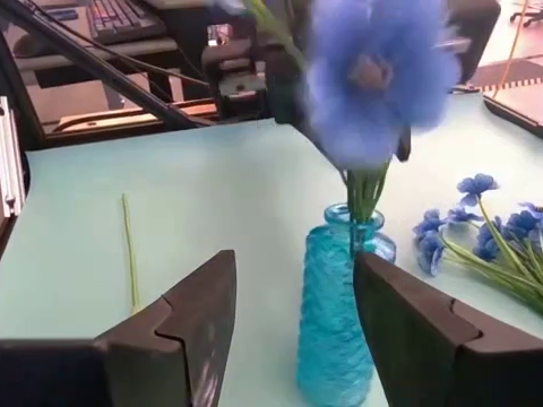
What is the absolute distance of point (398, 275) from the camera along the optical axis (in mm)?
87

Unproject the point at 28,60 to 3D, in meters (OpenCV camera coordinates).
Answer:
(-0.472, -0.278, 0.690)

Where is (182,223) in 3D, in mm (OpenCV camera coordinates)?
(-101, 23, 413)

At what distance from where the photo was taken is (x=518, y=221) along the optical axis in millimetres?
350

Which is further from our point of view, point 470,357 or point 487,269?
point 487,269

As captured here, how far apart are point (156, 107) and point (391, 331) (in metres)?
0.498

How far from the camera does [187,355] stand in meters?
0.060

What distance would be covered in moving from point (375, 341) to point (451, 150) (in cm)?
51.6

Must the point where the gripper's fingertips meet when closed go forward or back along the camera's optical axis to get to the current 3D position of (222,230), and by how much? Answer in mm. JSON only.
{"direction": "forward", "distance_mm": 294}

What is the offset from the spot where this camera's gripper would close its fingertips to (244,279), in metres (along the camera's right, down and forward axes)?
(-0.033, 0.054, 0.239)

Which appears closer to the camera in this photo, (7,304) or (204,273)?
(204,273)

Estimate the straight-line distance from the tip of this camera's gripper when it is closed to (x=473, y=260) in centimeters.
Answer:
30.6

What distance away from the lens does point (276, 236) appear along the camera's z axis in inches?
15.57

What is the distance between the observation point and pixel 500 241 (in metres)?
0.347

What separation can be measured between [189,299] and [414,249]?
0.349m

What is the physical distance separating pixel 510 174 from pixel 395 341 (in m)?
0.504

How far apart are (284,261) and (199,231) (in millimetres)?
103

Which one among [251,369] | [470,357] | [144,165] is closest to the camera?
[470,357]

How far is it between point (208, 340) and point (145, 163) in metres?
0.479

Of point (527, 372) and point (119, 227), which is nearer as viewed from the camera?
point (527, 372)

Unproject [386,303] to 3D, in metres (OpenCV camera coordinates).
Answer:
(0.026, 0.023, 0.083)

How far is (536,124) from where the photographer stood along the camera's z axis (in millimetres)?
562

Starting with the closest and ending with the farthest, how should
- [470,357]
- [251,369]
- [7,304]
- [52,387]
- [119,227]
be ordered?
1. [52,387]
2. [470,357]
3. [251,369]
4. [7,304]
5. [119,227]

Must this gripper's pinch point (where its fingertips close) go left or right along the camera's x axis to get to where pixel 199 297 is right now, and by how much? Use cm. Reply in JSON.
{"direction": "left", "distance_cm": 2.2}

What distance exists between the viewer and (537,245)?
34.1cm

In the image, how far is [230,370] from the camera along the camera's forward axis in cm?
27.7

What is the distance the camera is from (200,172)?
49.6 cm
